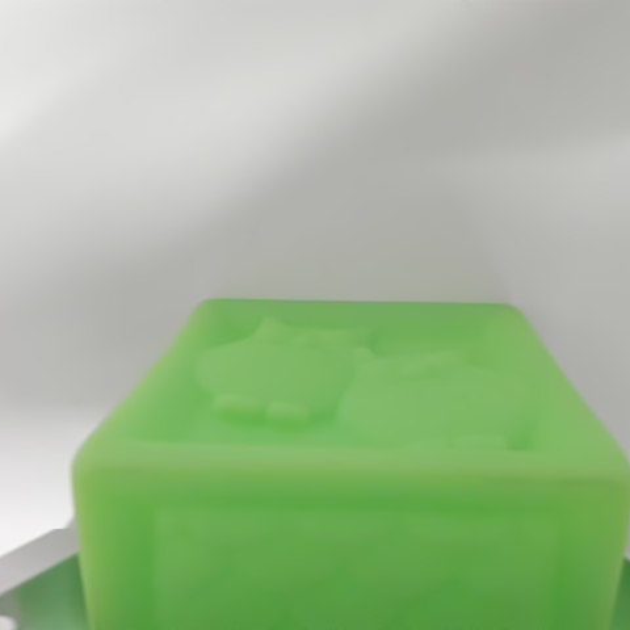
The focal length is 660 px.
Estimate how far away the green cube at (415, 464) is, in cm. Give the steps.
Real span: about 5.8 cm
Edge pixels: (75, 464), (628, 464)
Span in the image = 628 - 75 = 553 px
Distance = focal length * real span / span in the image = 660 * 5.8 / 553 = 6.9 cm
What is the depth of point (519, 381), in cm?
8.6
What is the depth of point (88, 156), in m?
0.106
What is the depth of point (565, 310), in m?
0.113
